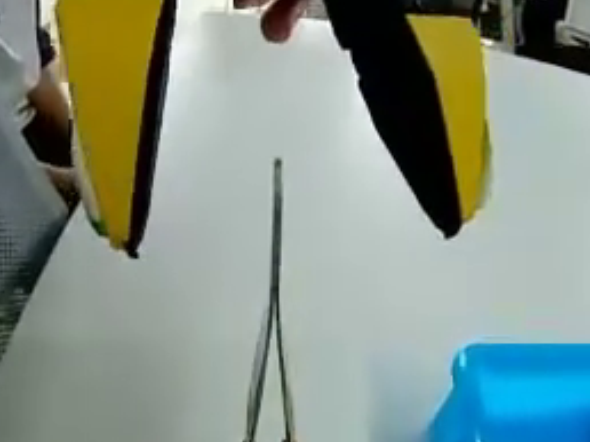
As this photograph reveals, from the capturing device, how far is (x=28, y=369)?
8.10 inches

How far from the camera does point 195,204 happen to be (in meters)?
0.32

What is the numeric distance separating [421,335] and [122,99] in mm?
214

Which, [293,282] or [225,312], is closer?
[225,312]

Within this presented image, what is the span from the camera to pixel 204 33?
2.015 feet

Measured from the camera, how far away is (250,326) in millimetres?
247

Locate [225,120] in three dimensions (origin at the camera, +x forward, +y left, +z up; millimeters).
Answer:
(416, 61, 89)

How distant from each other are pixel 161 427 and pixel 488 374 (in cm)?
14.4

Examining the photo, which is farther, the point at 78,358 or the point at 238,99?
the point at 238,99

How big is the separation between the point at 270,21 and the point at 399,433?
0.18 metres

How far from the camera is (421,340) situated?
251mm

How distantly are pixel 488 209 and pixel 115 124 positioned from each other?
1.073 feet

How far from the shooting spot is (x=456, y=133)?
99mm

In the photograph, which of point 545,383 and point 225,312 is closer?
point 545,383

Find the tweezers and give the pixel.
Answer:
[275,289]

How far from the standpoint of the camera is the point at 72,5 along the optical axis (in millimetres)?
81

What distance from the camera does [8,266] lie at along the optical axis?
0.832ft

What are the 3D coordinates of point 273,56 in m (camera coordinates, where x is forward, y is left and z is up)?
(0.560, 0.025, 0.199)
